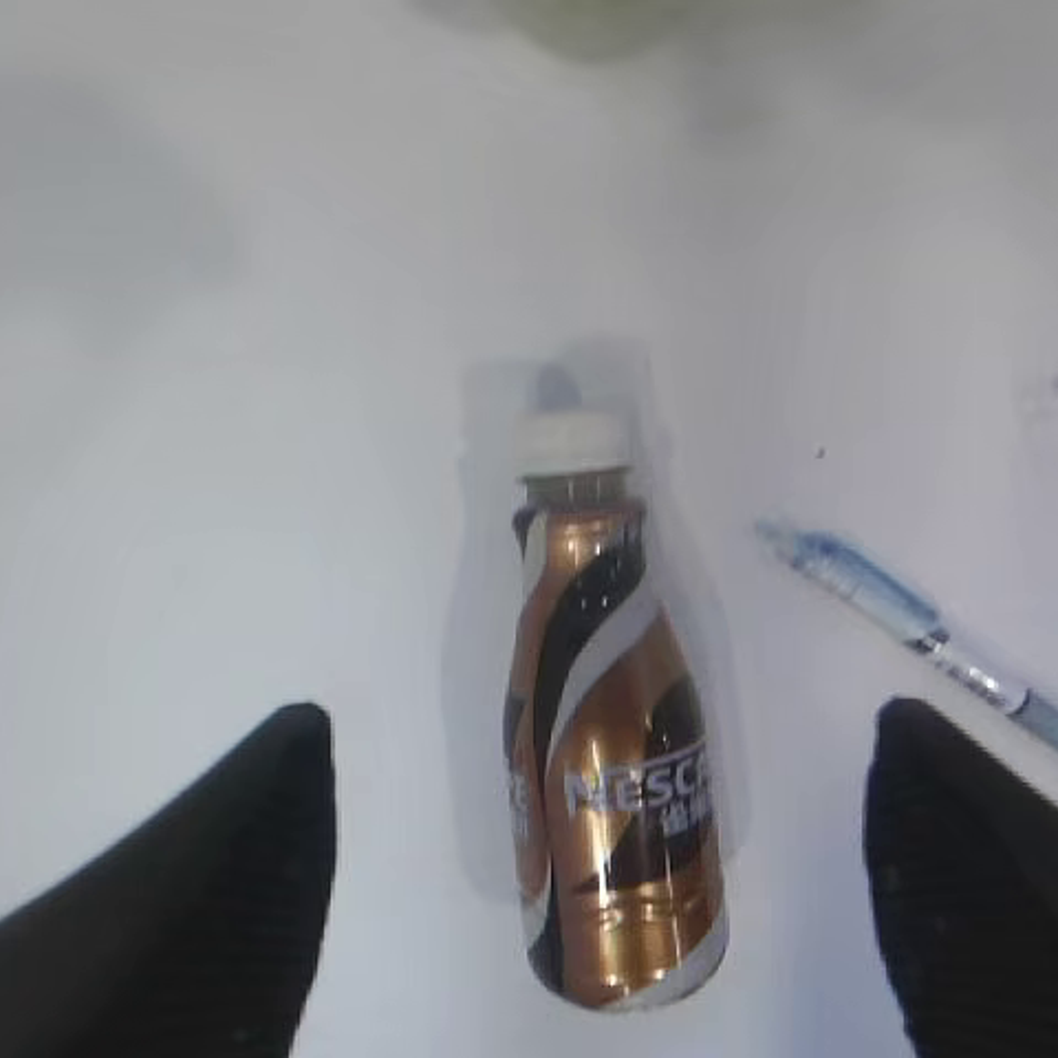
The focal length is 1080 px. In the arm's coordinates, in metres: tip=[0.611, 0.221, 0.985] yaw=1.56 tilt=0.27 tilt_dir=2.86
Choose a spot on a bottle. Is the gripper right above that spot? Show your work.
Bottle: at (609, 790)
Going straight down, the gripper lands at: (548, 541)
Offset right in the picture ≈ 0.016 m
Offset up in the picture ≈ -0.063 m
Picture right, in the arm's axes = (cos(yaw), sin(yaw)) = (cos(1.56), sin(1.56)) = (0.011, 1.000)
Picture up, in the arm's axes = (-sin(yaw), cos(yaw)) = (-1.000, 0.011)
Move = offset right × picture right + offset up × picture up = 0.016 × (0.011, 1.000) + (-0.063) × (-1.000, 0.011) = (0.063, 0.015) m
Goal = tip + move = (0.611, 0.221) + (0.063, 0.015) = (0.674, 0.236) m
Distance to move = √(0.063² + 0.015²) = 0.065 m
Lined up (within 0.02 m)? 0.065 ≥ 0.02, so no
